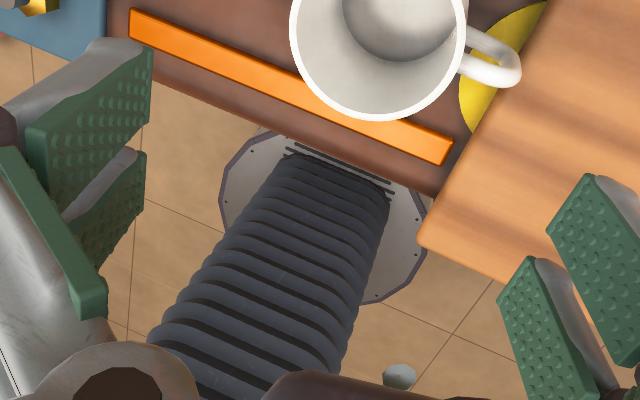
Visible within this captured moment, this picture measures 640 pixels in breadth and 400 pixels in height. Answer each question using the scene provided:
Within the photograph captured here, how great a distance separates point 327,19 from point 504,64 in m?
0.109

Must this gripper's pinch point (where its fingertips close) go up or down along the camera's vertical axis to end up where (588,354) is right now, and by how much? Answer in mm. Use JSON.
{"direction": "down", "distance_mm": 39}

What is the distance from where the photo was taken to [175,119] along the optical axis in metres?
1.585

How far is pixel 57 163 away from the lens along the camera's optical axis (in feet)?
0.279

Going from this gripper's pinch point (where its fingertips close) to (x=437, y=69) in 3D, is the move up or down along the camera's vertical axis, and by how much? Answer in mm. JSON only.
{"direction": "up", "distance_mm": 72}

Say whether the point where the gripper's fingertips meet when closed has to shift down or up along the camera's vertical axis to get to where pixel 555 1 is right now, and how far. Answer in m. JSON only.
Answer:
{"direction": "up", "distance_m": 0.109}

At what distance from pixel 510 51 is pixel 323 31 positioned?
0.110 m

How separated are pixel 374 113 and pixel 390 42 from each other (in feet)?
0.293

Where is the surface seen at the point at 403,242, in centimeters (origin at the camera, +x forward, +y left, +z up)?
(126.3, -21.7, -11.0)

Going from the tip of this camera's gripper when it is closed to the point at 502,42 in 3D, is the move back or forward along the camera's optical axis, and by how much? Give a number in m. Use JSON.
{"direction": "forward", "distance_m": 0.155}

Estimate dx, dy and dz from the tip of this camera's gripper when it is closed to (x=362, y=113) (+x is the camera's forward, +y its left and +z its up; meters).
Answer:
(0.133, -0.016, 0.045)

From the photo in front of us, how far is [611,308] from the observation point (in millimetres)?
105

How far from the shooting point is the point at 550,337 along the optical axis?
0.123m

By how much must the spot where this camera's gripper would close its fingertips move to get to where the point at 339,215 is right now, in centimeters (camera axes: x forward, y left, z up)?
(92.2, -3.4, -3.6)

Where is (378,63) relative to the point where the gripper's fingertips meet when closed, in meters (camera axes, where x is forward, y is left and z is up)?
(0.196, -0.032, 0.091)

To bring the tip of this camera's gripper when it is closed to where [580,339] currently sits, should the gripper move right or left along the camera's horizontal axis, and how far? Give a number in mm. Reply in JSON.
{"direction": "right", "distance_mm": 55}

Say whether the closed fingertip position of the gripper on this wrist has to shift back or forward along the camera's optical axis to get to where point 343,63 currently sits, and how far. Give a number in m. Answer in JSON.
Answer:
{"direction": "forward", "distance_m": 0.170}

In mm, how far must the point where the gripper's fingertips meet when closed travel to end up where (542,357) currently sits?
66

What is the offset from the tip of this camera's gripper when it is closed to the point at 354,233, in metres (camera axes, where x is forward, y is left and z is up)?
(0.886, -0.065, -0.073)

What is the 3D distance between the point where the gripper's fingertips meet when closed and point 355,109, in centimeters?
14.4
